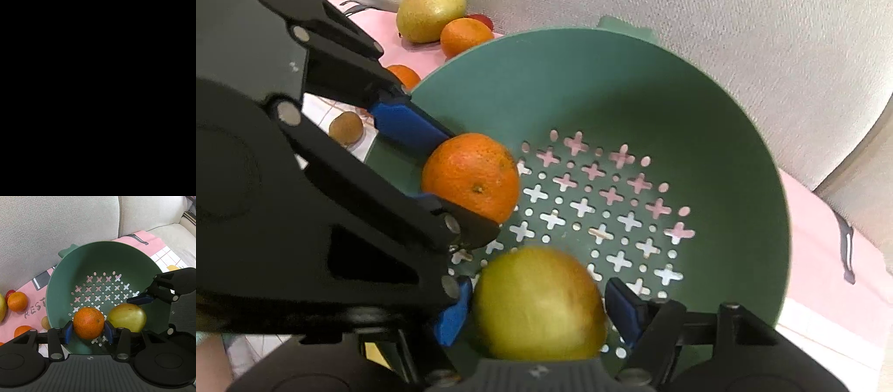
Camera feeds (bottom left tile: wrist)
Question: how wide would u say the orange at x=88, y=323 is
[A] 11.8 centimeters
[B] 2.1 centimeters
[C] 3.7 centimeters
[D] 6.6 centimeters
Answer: C

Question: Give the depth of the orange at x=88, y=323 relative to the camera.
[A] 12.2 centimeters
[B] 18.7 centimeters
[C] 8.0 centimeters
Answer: A

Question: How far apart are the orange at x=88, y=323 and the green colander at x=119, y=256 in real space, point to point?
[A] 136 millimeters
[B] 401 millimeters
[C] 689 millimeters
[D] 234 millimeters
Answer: A

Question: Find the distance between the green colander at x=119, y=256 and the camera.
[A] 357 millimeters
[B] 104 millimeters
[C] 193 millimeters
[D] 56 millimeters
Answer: C

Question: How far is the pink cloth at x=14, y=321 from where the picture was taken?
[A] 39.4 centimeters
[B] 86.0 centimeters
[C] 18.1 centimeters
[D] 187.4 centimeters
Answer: C

